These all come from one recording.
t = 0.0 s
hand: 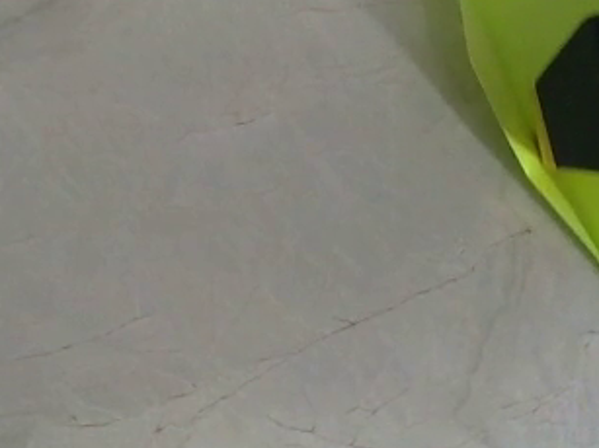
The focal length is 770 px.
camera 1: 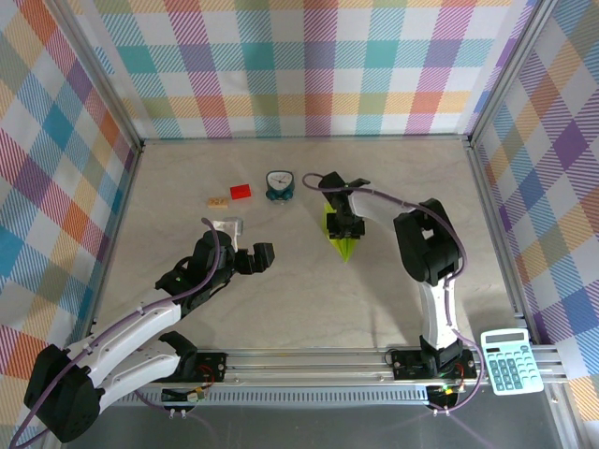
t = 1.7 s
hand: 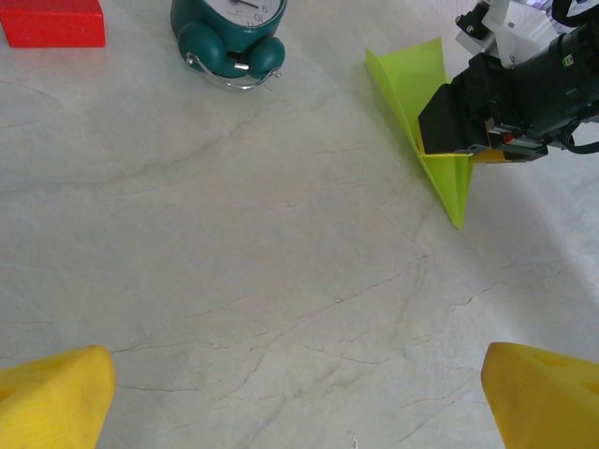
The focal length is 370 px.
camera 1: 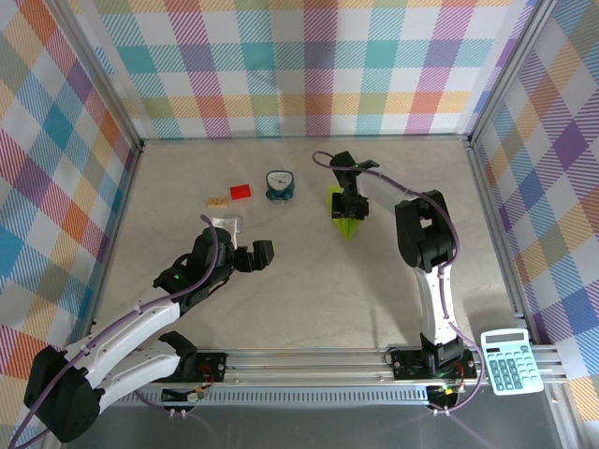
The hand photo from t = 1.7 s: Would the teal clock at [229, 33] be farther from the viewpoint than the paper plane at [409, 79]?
nope
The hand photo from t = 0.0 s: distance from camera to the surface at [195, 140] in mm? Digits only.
262
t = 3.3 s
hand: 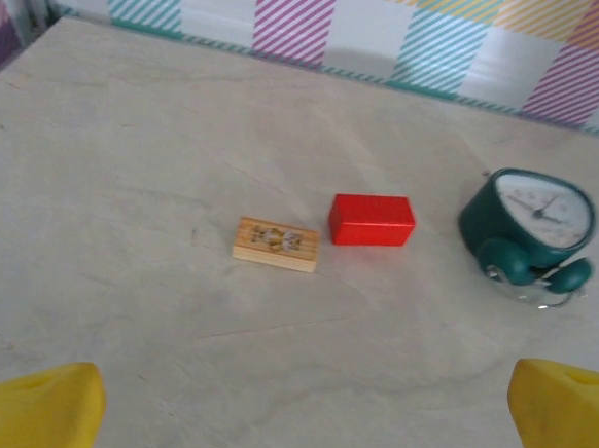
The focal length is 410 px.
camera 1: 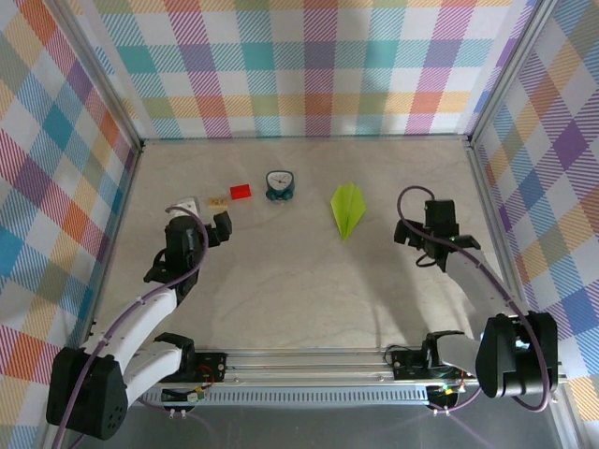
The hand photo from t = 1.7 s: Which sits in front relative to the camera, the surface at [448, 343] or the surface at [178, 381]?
surface at [178, 381]
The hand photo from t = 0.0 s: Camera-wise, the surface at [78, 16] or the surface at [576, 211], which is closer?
surface at [78, 16]
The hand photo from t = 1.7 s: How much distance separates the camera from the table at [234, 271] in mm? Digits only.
246
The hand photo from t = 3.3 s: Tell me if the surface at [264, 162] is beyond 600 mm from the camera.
nope
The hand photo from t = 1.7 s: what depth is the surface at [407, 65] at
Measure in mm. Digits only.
385
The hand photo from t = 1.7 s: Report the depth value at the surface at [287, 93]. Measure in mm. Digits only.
331
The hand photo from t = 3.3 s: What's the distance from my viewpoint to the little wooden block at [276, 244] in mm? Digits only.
290
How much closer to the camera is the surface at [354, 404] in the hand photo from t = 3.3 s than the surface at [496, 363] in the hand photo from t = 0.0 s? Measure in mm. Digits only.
45
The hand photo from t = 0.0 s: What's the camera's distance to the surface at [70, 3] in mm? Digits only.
258
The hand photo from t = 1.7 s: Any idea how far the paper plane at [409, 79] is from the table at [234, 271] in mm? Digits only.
278
